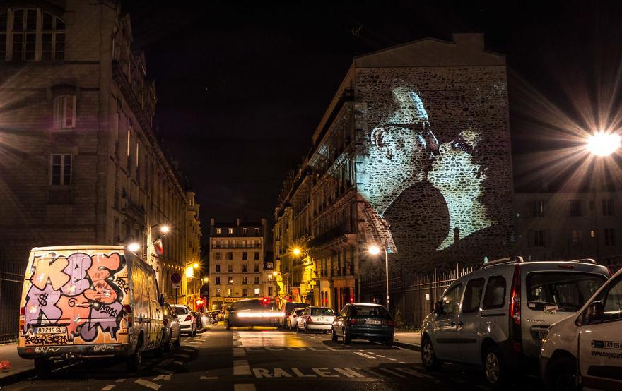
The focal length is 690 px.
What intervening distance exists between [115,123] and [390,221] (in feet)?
59.0

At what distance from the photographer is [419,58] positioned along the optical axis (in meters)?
44.0

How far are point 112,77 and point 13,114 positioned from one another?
5030 mm

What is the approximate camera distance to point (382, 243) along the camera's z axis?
143 ft

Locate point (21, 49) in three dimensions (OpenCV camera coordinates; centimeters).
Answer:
(-1421, -717, 3406)

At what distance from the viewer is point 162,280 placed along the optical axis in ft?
187

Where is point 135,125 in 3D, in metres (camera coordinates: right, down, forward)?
(-11.02, -4.37, 43.50)

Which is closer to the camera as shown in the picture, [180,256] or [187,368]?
[187,368]

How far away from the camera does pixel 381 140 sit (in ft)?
144

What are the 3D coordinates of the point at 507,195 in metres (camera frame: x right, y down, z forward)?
(12.32, -0.02, 43.41)

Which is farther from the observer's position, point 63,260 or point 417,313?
point 417,313

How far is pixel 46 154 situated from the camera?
33.3 m

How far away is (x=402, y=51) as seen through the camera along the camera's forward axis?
1740 inches

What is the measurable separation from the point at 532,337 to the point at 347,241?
117ft

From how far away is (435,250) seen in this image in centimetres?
4341

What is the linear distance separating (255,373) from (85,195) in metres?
22.0

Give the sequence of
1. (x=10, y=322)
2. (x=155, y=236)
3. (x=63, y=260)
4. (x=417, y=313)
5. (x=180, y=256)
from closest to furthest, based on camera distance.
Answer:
(x=63, y=260) → (x=10, y=322) → (x=417, y=313) → (x=155, y=236) → (x=180, y=256)

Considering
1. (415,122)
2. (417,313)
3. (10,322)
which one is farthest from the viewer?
(415,122)

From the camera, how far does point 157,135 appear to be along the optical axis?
189ft

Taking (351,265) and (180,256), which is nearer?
(351,265)

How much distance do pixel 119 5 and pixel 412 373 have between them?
92.1ft

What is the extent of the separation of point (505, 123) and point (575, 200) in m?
16.0

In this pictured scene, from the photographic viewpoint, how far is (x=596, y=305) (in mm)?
7441
